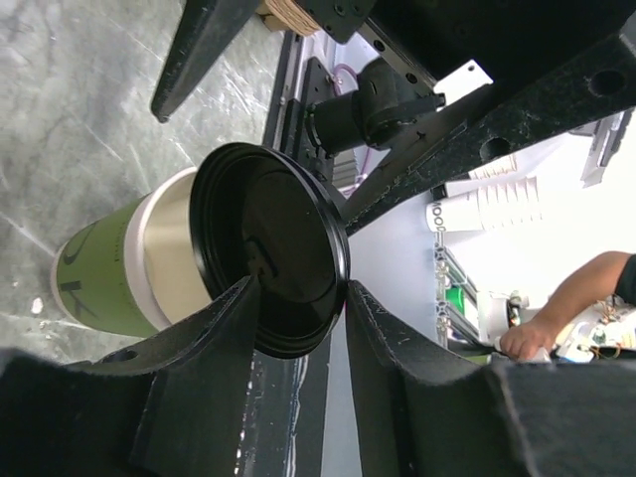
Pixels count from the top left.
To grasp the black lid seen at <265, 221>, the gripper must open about 8.4 centimetres.
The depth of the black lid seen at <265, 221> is 16.1 centimetres.
